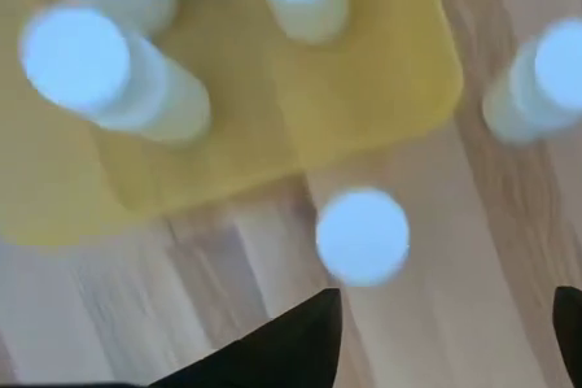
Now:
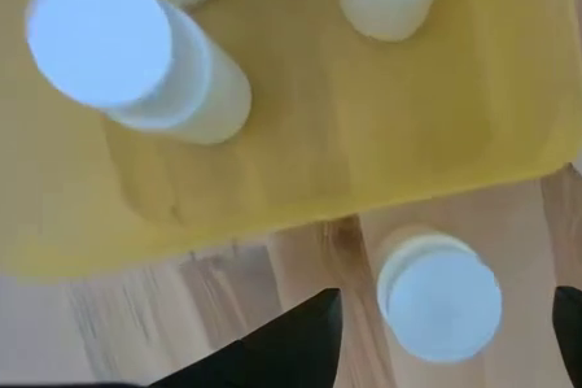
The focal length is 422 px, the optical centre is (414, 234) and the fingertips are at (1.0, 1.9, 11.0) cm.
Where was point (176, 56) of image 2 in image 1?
[135, 68]
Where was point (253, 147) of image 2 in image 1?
[216, 145]
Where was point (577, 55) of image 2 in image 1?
[446, 33]
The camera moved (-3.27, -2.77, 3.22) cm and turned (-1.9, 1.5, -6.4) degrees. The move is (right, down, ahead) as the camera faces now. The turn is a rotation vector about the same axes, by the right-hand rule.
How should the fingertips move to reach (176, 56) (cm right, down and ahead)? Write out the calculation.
Match in image 1: (135, 68)
Lens distortion: small
Corrected for the turn = (135, 68) rotated by (1.9, -1.5, 6.4) degrees = (136, 17)
Parallax in x = 136 - 176 = -40 px
Pixels from centre = 136 - 414 = -278 px
Depth = (focal length * move right - pixels from centre * move ahead) / parallax = (422 * (-3.27) - (-278) * 3.22) / (-40) = (-1379.94 - (-895.16)) / (-40) = -484.78 / (-40) = 12.1 cm
Right of the camera = (x - centre x) * depth / focal length = (176 - 414) * 12.1 / 422 = -6.8 cm
Down from the camera = (y - centre y) * depth / focal length = (56 - 234) * 12.1 / 422 = -5.1 cm
From the fingertips = (right, down, depth) - fingertips = (-6.8, -5.1, 12.1) - (1.0, 1.9, 11.0) = (-7.8, -7.0, 1.1) cm
Between the fingers? no
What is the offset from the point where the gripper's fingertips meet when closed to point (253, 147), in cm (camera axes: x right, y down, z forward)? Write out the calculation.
Match in image 1: (216, 145)
Lens distortion: small
Corrected for the turn = (216, 145) rotated by (1.9, -1.5, 6.4) degrees = (213, 106)
Parallax in y = 106 - 147 = -41 px
Pixels from centre = 106 - 234 = -128 px
Depth = (focal length * move down - pixels from centre * move ahead) / parallax = (422 * (-2.77) - (-128) * 3.22) / (-41) = (-1168.94 - (-412.16)) / (-41) = -756.78 / (-41) = 18.5 cm
Right of the camera = (x - centre x) * depth / focal length = (253 - 414) * 18.5 / 422 = -7.1 cm
Down from the camera = (y - centre y) * depth / focal length = (147 - 234) * 18.5 / 422 = -3.8 cm
From the fingertips = (right, down, depth) - fingertips = (-7.1, -3.8, 18.5) - (1.0, 1.9, 11.0) = (-8.1, -5.7, 7.5) cm
Between the fingers? no
